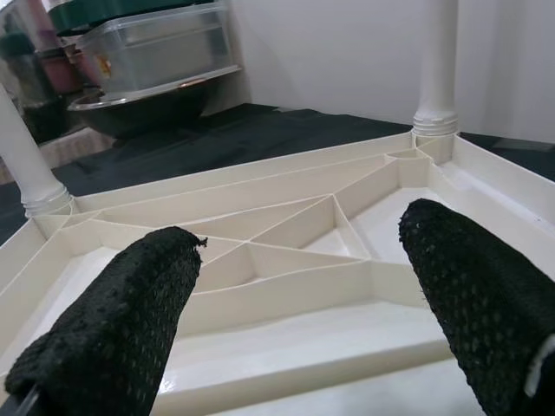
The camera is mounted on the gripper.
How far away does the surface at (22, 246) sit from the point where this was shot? roughly 14.1 inches
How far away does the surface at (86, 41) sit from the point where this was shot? roughly 30.4 inches
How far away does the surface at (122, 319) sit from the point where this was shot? roughly 2.4 inches
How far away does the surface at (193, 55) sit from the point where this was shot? roughly 31.2 inches
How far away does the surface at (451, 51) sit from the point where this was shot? roughly 14.1 inches
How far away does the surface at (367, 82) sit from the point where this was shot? roughly 23.8 inches
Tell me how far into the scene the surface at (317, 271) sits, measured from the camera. roughly 8.9 inches
